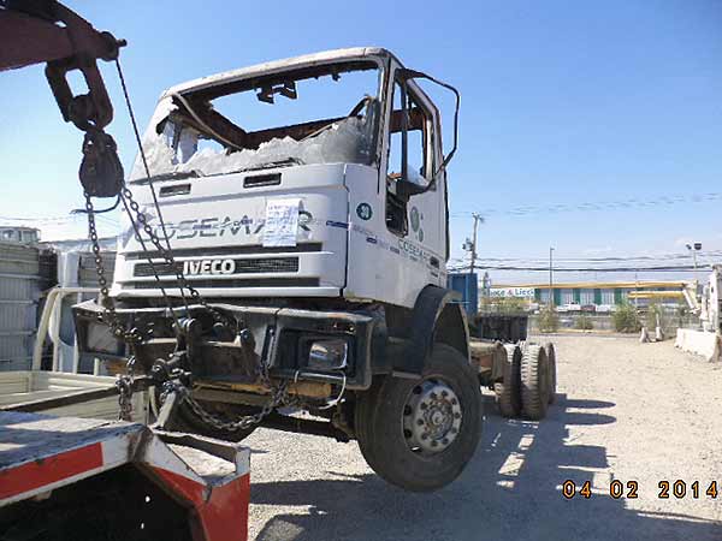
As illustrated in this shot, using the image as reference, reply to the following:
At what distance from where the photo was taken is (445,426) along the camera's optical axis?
4199 mm

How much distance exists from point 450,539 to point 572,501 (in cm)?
132

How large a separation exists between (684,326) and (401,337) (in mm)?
38792

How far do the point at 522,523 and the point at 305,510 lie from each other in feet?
5.41

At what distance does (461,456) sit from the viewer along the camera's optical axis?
422cm

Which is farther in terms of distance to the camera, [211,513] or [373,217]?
[373,217]

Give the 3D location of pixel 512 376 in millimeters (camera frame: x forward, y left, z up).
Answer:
(8562, -2179, -1537)

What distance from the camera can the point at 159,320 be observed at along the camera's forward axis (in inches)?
151

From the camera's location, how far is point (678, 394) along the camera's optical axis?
35.8ft

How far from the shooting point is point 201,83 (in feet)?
16.1

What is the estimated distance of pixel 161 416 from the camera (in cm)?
332

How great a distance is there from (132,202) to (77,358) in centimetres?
349

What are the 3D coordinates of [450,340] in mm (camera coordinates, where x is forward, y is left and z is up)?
(4828, -729, -573)

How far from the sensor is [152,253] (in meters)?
4.15

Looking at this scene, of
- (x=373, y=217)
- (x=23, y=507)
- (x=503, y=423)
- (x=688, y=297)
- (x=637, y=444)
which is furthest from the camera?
(x=688, y=297)

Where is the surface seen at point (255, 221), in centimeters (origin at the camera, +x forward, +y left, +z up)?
(384, 68, 32)

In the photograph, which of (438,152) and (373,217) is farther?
(438,152)

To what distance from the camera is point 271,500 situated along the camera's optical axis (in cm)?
484

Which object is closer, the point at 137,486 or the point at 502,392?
the point at 137,486

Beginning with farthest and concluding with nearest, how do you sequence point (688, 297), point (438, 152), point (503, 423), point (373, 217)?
point (688, 297) > point (503, 423) > point (438, 152) > point (373, 217)

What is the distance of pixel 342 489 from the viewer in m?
5.14

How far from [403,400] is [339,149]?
1.72m

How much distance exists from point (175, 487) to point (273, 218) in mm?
1891
